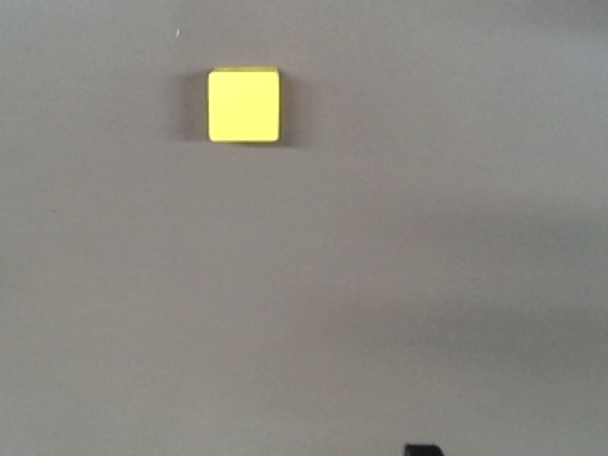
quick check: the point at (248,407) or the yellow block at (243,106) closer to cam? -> The yellow block at (243,106).
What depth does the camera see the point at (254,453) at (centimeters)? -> 63.2 centimeters from the camera.
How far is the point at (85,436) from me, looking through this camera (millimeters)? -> Estimated at 622 millimeters.
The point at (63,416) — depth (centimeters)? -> Estimated at 61.6 centimeters.
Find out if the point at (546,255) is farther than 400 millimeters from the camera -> Yes.
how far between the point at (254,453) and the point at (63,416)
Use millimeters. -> I get 170 millimeters.
